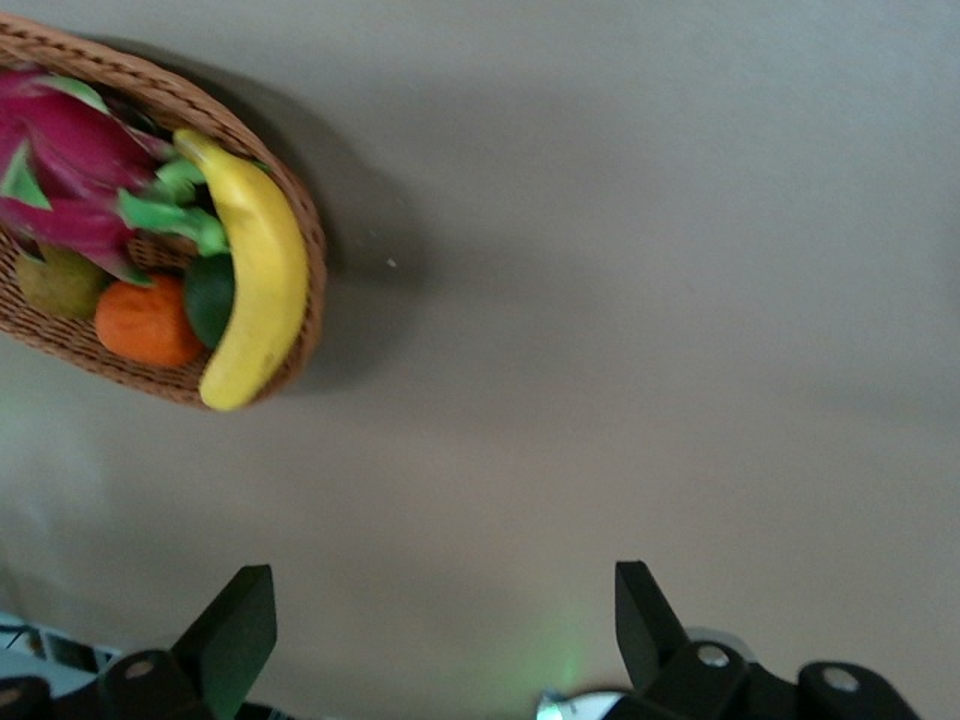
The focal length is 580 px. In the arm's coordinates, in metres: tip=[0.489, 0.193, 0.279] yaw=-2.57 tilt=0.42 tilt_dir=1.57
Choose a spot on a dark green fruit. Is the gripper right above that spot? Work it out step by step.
Dark green fruit: pixel (62, 284)
Going straight down, the gripper lands at: (557, 270)
Gap right in the picture ≈ -0.355 m
Gap up in the picture ≈ -0.009 m
Picture right, in the arm's axes = (cos(yaw), sin(yaw)) = (cos(-2.57), sin(-2.57)) = (-0.841, -0.541)
Picture up, in the arm's axes = (-sin(yaw), cos(yaw)) = (0.541, -0.841)
Move = gap right × picture right + gap up × picture up = -0.355 × (-0.841, -0.541) + (-0.009) × (0.541, -0.841) = (0.294, 0.200) m
Goal = tip + move = (0.489, 0.193) + (0.294, 0.200) = (0.783, 0.393) m
Length of the move = √(0.294² + 0.200²) = 0.356 m
Lined up (within 0.02 m)? 0.356 ≥ 0.02, so no
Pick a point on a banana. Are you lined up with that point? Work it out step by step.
Banana: pixel (272, 266)
Going straight down, the gripper lands at: (557, 270)
Gap right in the picture ≈ -0.152 m
Gap up in the picture ≈ 0.028 m
Picture right, in the arm's axes = (cos(yaw), sin(yaw)) = (cos(-2.57), sin(-2.57)) = (-0.841, -0.541)
Picture up, in the arm's axes = (-sin(yaw), cos(yaw)) = (0.541, -0.841)
Move = gap right × picture right + gap up × picture up = -0.152 × (-0.841, -0.541) + 0.028 × (0.541, -0.841) = (0.143, 0.059) m
Goal = tip + move = (0.489, 0.193) + (0.143, 0.059) = (0.632, 0.252) m
Length of the move = √(0.143² + 0.059²) = 0.155 m
Lined up (within 0.02 m)? 0.155 ≥ 0.02, so no
